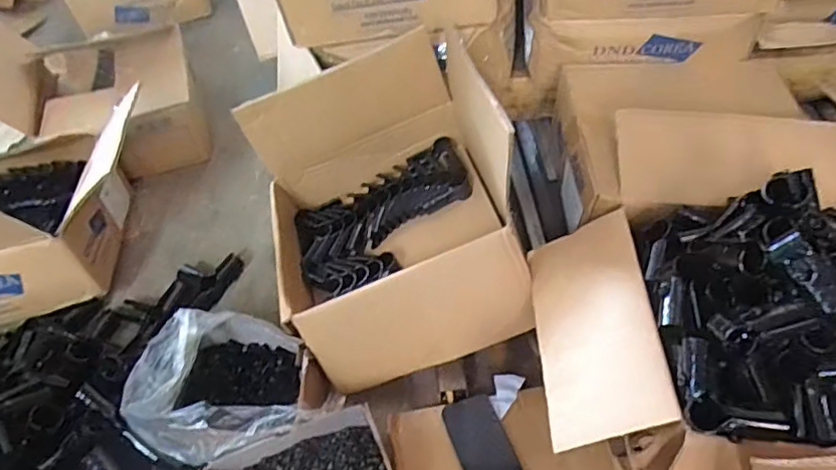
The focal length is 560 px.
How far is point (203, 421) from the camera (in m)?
0.67
